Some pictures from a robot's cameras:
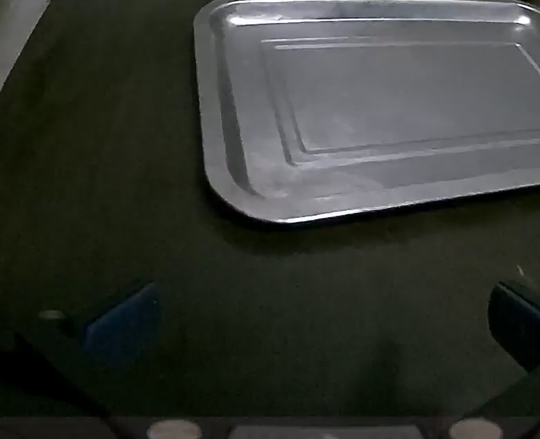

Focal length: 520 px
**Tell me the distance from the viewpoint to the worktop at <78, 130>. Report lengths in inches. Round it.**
about 11 in

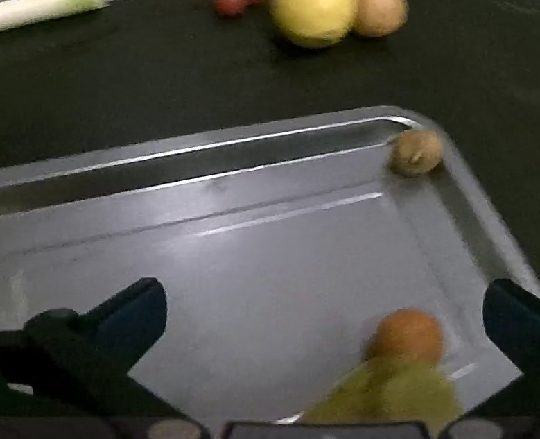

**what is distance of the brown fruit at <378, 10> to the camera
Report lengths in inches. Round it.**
about 12 in

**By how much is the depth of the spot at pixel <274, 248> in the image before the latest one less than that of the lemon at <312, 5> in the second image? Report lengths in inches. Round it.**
2 in

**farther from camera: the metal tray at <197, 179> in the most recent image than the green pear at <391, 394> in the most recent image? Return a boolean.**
true

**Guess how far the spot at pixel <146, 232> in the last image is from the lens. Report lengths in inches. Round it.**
about 9 in

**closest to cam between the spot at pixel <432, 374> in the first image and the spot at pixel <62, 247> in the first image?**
the spot at pixel <432, 374> in the first image

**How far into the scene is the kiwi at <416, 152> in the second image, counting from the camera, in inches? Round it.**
about 11 in

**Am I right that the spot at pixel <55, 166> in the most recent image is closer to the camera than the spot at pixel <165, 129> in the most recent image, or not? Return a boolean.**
true

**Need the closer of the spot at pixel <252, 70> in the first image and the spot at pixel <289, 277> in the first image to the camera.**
the spot at pixel <289, 277> in the first image

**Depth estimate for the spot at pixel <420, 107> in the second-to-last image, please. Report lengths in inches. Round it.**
about 12 in

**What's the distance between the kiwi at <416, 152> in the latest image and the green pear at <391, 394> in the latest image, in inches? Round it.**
about 6 in

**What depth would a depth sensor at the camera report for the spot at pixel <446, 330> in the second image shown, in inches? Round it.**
about 9 in

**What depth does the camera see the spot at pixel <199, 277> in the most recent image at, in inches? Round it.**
about 9 in

